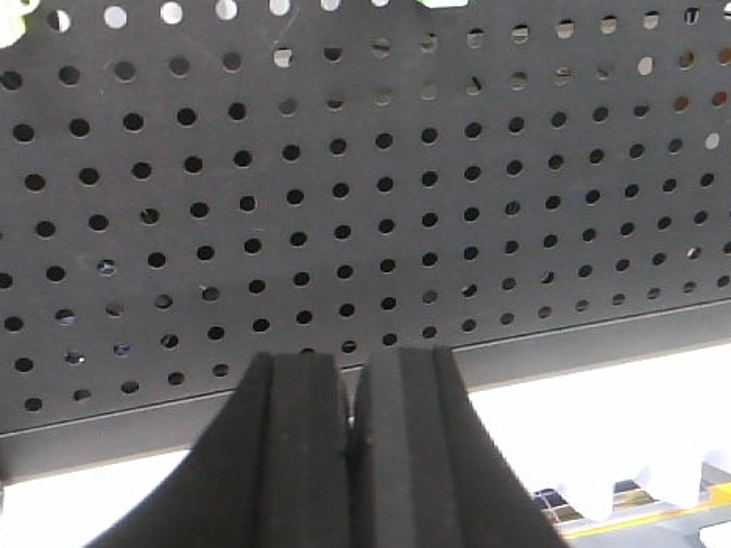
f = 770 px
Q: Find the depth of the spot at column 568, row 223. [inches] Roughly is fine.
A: 12 in
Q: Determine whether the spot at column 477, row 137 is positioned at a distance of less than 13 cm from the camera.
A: no
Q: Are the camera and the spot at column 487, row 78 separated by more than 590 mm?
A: no
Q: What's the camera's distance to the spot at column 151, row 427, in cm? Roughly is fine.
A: 29 cm
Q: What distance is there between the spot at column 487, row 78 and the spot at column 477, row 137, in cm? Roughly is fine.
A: 2 cm
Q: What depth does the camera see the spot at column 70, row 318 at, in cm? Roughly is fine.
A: 27 cm
